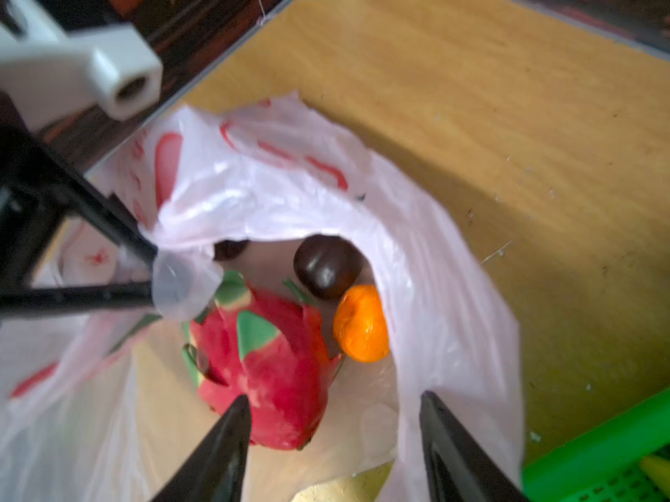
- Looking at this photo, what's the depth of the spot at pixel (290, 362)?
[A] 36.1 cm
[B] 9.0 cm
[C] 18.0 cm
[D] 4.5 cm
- [C]
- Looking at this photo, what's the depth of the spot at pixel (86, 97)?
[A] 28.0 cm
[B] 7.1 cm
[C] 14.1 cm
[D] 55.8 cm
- [C]
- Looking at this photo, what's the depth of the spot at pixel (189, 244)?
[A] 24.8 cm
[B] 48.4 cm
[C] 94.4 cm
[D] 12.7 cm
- [D]
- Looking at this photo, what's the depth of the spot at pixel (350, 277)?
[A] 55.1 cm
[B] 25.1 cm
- [B]
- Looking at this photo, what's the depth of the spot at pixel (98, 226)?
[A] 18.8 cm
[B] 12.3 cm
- [B]
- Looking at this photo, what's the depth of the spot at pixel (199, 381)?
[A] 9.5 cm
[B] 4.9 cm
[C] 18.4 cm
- [C]
